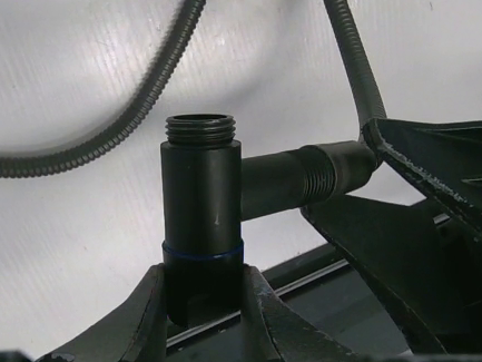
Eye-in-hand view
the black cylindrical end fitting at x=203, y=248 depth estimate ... 12.3 cm
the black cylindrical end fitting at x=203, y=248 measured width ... 2.2 cm
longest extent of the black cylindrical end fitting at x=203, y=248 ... 6.1 cm
